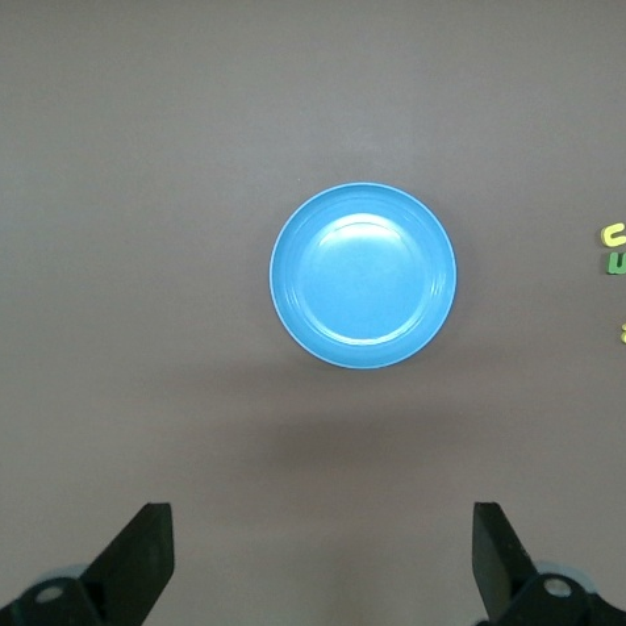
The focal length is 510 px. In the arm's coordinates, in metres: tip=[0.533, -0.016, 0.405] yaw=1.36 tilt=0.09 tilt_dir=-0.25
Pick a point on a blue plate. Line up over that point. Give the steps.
Blue plate: pixel (362, 259)
Going straight down, the gripper lands at: (348, 313)
Offset right in the picture ≈ 0.016 m
Offset up in the picture ≈ 0.058 m
Picture right, in the arm's axes = (cos(yaw), sin(yaw)) = (cos(1.36), sin(1.36)) = (0.209, 0.978)
Picture up, in the arm's axes = (-sin(yaw), cos(yaw)) = (-0.978, 0.209)
Move = offset right × picture right + offset up × picture up = 0.016 × (0.209, 0.978) + 0.058 × (-0.978, 0.209) = (-0.053, 0.028) m
New position = tip + move = (0.533, -0.016) + (-0.053, 0.028) = (0.480, 0.012) m
Length of the move = √((-0.053)² + 0.028²) = 0.060 m
Already lined up (within 0.02 m)? 0.060 ≥ 0.02, so no
